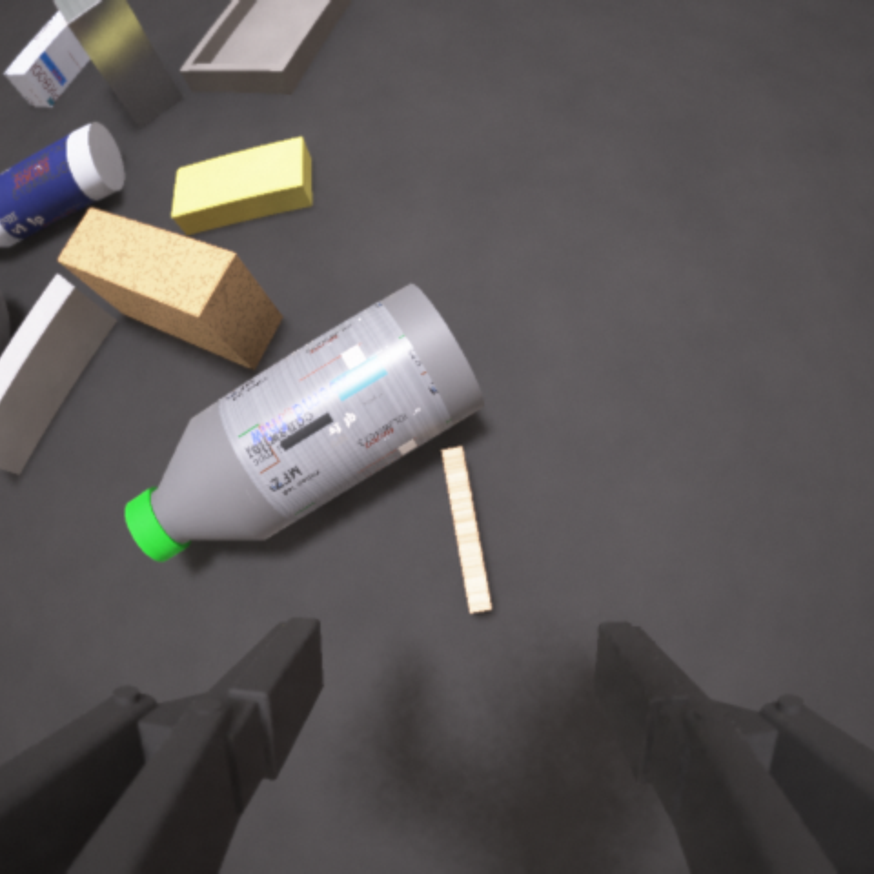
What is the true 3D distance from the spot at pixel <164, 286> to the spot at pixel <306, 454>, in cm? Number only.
9.6

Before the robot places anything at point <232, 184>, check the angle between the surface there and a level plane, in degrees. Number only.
0

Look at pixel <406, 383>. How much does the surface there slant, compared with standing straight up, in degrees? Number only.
60

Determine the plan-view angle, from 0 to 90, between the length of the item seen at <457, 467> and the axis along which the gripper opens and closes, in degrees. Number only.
79

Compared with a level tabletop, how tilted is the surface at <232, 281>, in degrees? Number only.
89

